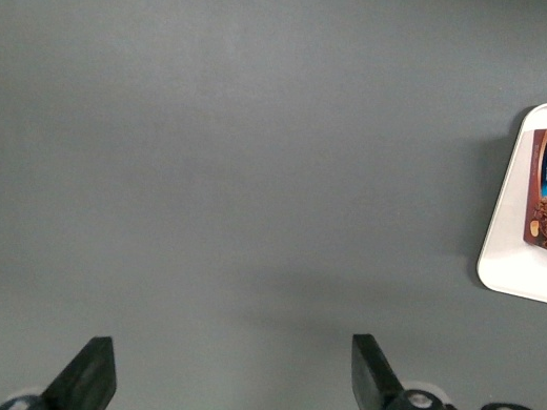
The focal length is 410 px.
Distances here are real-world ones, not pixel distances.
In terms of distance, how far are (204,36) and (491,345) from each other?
589 millimetres

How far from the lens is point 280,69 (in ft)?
1.723

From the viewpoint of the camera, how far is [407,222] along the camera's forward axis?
1.865 ft

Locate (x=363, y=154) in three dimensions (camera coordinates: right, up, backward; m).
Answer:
(0.120, 0.068, -0.549)

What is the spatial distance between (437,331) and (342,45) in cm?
42.2

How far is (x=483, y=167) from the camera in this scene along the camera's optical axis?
0.550 metres

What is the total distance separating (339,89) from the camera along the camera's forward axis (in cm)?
53.1

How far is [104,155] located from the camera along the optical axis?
0.544 m

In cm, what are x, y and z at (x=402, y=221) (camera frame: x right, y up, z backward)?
(17.7, -2.2, -56.8)

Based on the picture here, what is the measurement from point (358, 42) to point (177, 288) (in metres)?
0.416

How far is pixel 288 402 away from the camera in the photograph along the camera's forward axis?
626 millimetres

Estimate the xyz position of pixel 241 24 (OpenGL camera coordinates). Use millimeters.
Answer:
(-41, 228, -513)

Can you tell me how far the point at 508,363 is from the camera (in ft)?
1.988

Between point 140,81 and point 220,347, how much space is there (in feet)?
1.294

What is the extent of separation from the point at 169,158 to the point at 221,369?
1.068 ft

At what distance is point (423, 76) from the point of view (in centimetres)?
52.7

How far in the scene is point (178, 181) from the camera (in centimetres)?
55.5

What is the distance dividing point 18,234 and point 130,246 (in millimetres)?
161
